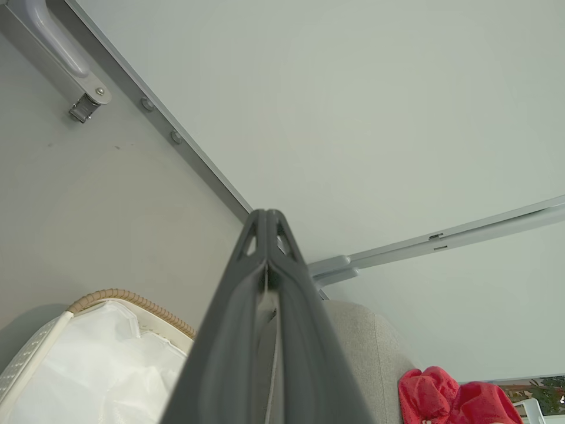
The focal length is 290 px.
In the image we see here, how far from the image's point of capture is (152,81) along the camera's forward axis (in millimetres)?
588

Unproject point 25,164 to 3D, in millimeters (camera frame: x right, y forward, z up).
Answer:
(-412, 415, 76)

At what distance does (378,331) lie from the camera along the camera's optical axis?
0.608m

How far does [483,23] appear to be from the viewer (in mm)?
467

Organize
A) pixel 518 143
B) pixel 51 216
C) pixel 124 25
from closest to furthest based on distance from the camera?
1. pixel 51 216
2. pixel 124 25
3. pixel 518 143

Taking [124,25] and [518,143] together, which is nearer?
[124,25]

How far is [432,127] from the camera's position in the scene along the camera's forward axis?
0.599 m

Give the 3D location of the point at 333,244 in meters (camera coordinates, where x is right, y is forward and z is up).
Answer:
(0.150, 0.869, -0.096)

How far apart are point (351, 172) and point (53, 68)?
66.1 cm

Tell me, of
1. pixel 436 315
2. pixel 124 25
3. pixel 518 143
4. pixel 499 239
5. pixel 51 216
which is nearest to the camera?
pixel 51 216

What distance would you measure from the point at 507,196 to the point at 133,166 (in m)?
0.852

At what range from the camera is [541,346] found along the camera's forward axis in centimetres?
111.2

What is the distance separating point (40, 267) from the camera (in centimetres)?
39.6

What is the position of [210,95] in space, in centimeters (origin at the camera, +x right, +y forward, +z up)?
(-15.2, 59.7, 25.2)

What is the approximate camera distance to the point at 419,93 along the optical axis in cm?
55.6

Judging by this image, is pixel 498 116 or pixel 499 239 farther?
pixel 499 239

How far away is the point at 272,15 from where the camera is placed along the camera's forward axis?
19.19 inches

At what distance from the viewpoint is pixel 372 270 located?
36.59 inches

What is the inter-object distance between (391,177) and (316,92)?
27.0cm

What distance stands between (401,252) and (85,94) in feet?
2.843

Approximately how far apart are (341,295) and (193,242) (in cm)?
59.6

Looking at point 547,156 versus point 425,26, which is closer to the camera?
point 425,26

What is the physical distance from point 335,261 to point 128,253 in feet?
1.956
